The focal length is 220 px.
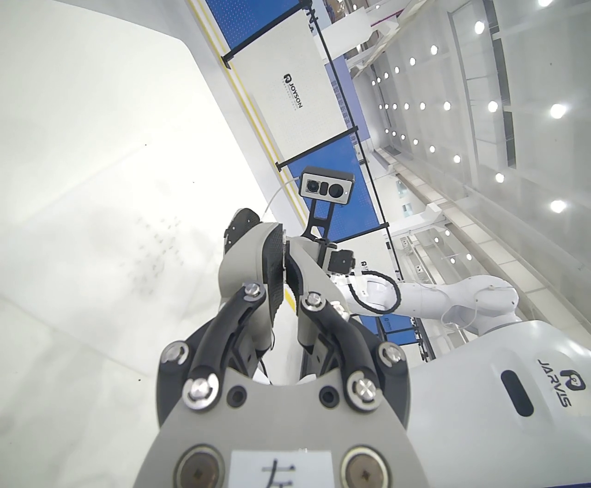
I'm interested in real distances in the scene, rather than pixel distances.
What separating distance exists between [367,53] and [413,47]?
4.555ft

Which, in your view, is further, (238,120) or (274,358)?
(238,120)

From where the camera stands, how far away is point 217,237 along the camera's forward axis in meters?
0.44

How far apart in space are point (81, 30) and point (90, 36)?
14 millimetres

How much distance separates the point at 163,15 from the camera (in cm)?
167.3

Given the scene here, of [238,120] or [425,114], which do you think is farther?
[425,114]

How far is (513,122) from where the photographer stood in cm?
372.7

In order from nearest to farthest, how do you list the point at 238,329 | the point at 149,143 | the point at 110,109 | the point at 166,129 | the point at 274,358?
the point at 238,329
the point at 110,109
the point at 149,143
the point at 166,129
the point at 274,358

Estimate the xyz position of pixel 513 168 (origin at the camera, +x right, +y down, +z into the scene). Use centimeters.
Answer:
(454.3, -150.7, 412.6)

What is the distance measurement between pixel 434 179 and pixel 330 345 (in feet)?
25.56

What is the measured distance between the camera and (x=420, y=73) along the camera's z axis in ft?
18.36

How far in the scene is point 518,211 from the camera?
4300 millimetres

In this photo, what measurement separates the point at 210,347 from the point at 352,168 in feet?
10.55

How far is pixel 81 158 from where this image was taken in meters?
0.25

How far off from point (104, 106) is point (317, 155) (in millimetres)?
2907

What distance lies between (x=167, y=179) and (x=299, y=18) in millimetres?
2855

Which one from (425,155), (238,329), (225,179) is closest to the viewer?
(238,329)

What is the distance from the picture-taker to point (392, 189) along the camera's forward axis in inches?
272.81

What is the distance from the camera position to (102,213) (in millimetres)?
252

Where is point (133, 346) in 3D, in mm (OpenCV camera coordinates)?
(-176, 118, 244)

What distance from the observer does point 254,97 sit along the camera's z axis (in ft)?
8.72

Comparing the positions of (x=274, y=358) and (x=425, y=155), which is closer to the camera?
(x=274, y=358)

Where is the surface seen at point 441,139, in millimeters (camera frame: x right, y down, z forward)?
(4173, -2828, 5777)
